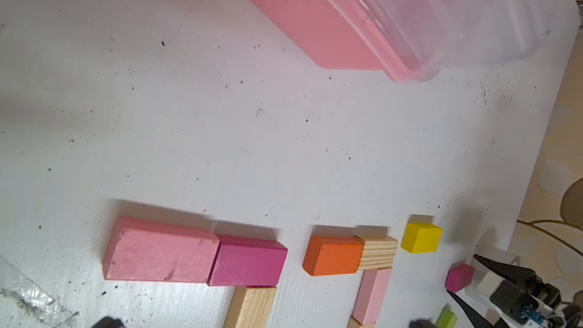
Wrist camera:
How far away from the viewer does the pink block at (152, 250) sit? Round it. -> Looks like 16cm.
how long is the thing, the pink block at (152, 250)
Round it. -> 6cm.
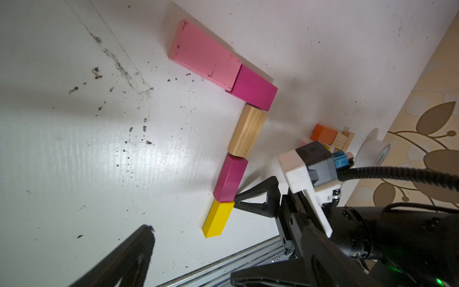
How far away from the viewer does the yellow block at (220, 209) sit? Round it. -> Looks like 23cm.
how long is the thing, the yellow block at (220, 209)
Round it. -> 6cm.
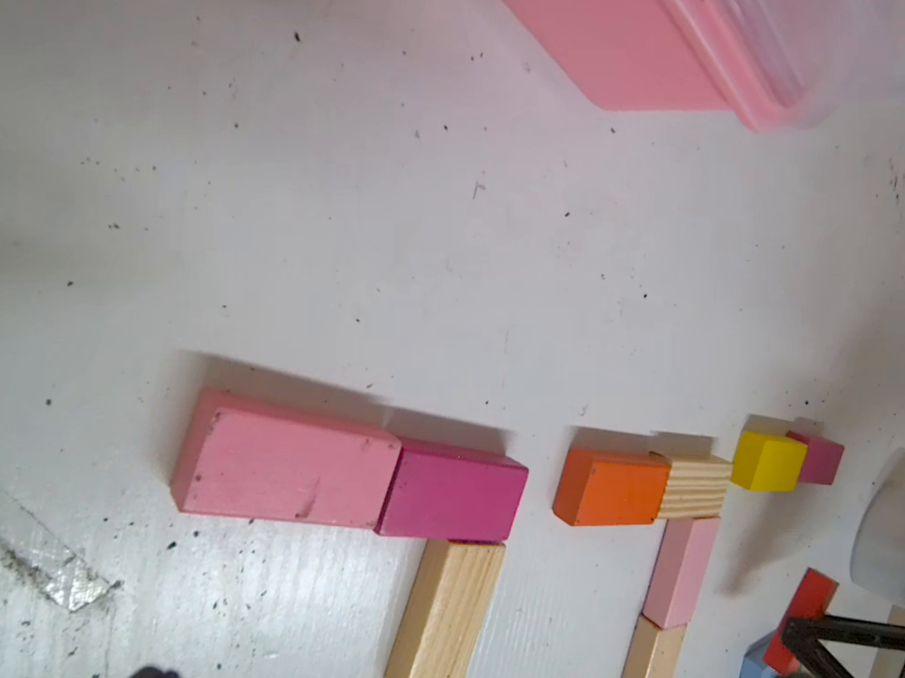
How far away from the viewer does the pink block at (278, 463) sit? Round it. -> Looks like 17cm.
